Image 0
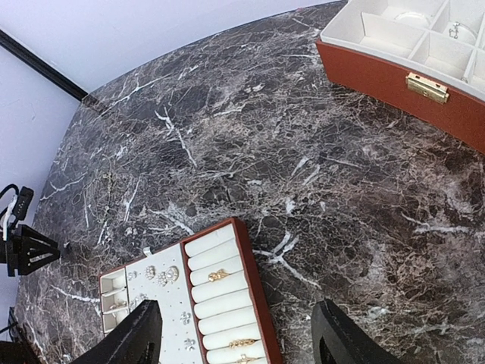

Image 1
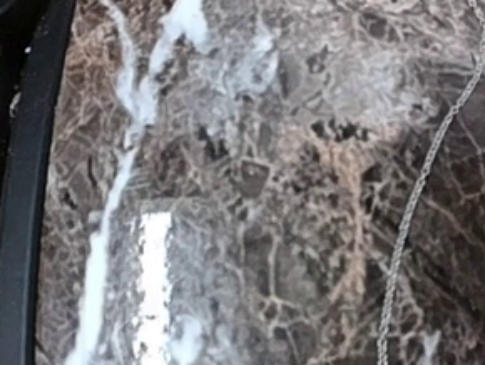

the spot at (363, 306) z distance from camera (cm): 10.3
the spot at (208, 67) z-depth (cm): 12.5
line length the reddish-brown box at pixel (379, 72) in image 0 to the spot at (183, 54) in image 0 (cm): 38.2
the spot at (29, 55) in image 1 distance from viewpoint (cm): 13.4
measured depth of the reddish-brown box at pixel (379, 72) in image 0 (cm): 18.9
